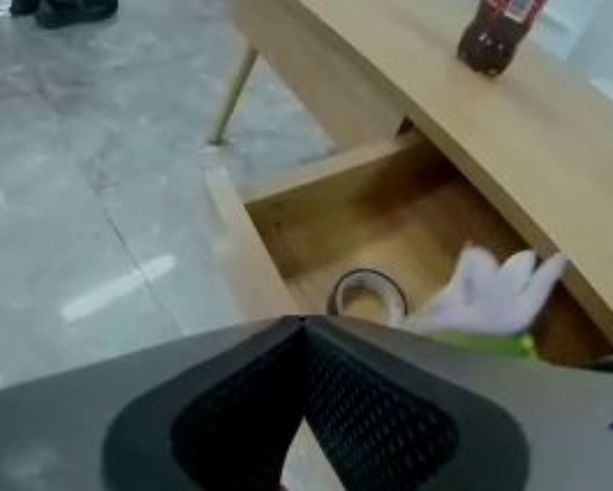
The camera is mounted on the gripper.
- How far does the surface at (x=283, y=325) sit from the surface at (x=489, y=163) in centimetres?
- around 19.3 centimetres
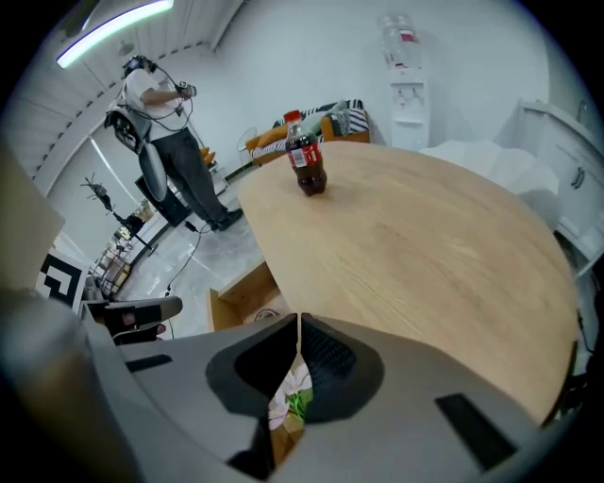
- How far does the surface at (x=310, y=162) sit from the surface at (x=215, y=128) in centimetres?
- around 313.3 centimetres
